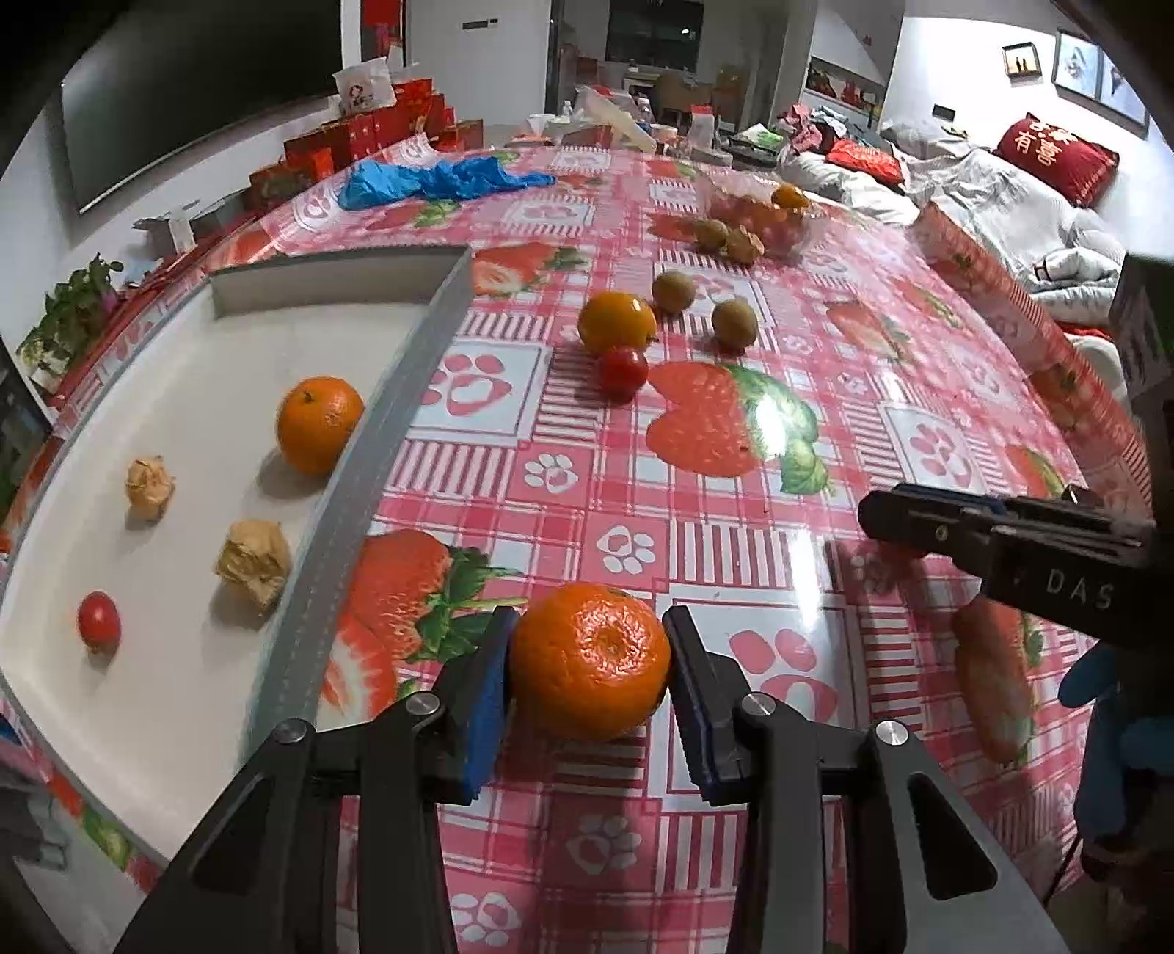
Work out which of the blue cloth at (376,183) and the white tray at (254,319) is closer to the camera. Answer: The white tray.
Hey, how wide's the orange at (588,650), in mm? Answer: Approximately 36 mm.
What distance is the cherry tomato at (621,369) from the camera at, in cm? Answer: Approximately 18.6 cm.
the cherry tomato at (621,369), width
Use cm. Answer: Approximately 2.1 cm.
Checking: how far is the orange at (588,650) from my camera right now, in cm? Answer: Approximately 9.2 cm.
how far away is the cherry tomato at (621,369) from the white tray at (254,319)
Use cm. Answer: Approximately 24.6 cm.
